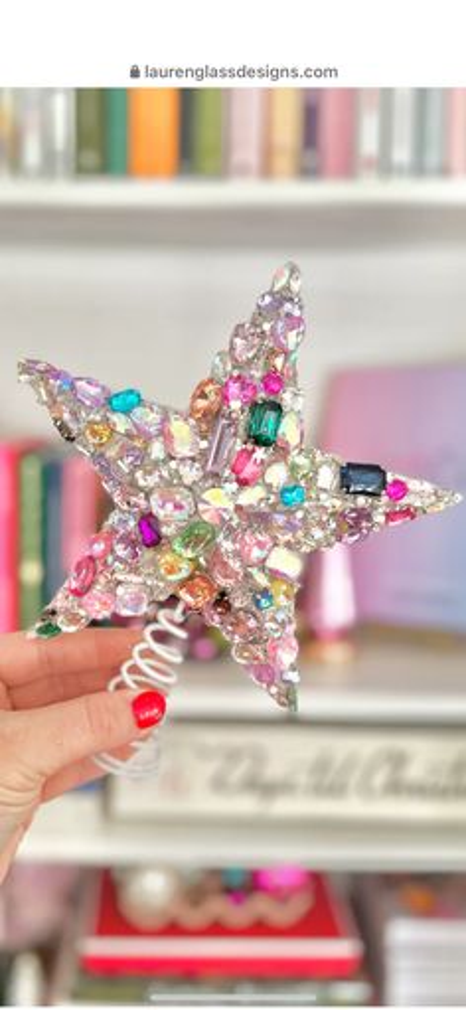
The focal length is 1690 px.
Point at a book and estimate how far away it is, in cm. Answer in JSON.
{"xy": [224, 945], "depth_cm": 153.5}
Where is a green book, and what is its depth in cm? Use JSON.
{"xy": [32, 538], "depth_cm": 156.2}
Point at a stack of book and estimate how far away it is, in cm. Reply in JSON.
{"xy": [210, 951], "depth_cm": 153.4}
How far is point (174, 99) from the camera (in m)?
1.54
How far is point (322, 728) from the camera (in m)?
1.55
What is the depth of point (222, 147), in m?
1.54
